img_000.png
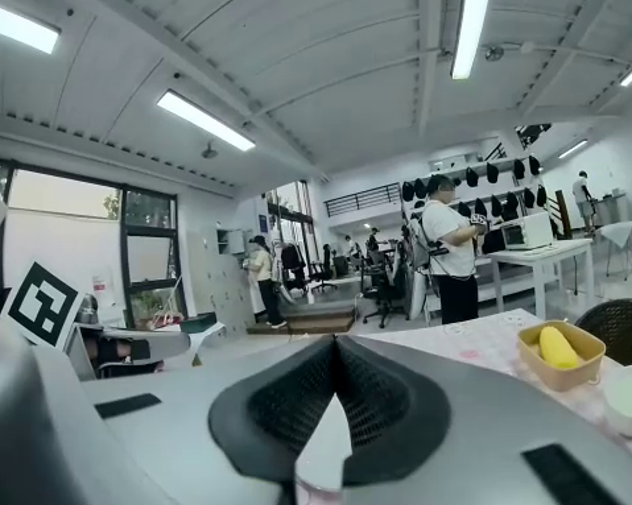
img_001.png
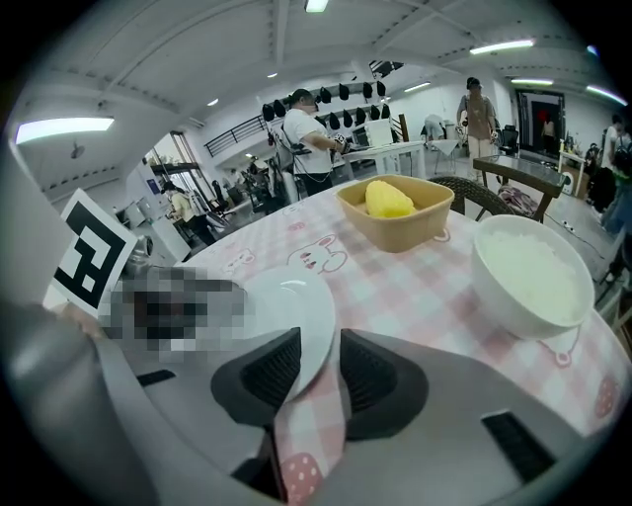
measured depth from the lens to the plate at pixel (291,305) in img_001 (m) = 0.15
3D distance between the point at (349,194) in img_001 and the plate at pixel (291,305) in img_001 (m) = 0.21
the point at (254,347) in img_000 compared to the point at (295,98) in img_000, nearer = point at (295,98) in img_000
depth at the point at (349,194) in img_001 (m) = 0.25
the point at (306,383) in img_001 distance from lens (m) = 0.08
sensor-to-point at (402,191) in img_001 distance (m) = 0.22
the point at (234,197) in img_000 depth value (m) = 4.12
